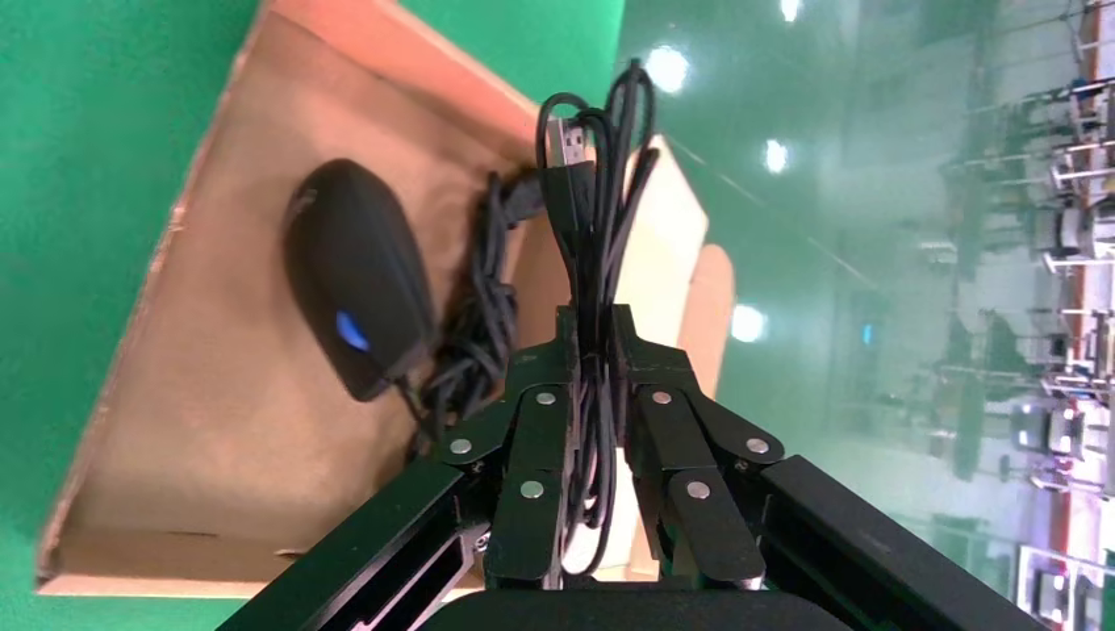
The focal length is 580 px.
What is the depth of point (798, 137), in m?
1.899
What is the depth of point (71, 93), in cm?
20.1
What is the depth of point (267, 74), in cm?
24.1
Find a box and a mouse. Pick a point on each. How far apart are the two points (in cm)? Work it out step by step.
Box: pixel (234, 454), depth ≈ 23.8 cm
Mouse: pixel (350, 249), depth ≈ 23.9 cm
Gap across the image ≈ 9.8 cm
Depth gap = 23.9 - 23.8 = 0.1 cm
Total distance = sqrt(gap across the image^2 + depth gap^2) = sqrt(9.8^2 + 0.1^2) = 9.8 cm
